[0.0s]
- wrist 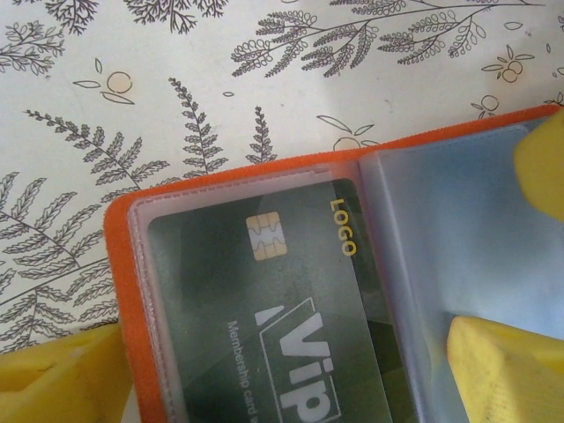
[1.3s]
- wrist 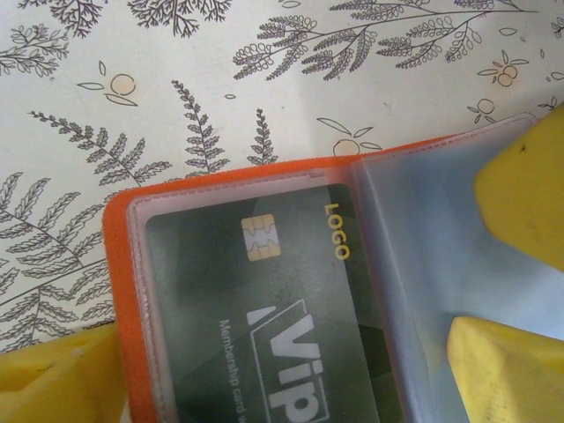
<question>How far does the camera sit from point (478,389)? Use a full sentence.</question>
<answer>The range from the camera to point (478,389) is 8.1 cm.</answer>
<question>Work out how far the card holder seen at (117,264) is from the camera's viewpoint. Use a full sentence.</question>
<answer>The card holder seen at (117,264) has a depth from the camera of 8.5 cm.</answer>
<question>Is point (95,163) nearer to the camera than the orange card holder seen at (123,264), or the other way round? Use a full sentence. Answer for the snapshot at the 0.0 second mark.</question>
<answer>Measured from the camera, the closer of the orange card holder seen at (123,264) and point (95,163) is the orange card holder seen at (123,264).</answer>
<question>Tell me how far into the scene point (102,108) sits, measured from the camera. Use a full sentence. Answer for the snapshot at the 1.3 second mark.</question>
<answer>The distance from the camera to point (102,108) is 10.6 cm.</answer>
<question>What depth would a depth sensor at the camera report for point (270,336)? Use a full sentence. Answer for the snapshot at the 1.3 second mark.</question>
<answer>Point (270,336) is at a depth of 8.6 cm.</answer>
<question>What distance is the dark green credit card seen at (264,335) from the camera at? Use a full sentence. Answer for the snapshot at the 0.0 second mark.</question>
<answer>The distance between the camera and the dark green credit card seen at (264,335) comes out to 8.3 cm.</answer>
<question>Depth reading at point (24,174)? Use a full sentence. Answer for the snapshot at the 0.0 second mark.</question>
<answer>Along the camera's viewing axis, point (24,174) is 10.0 cm out.</answer>
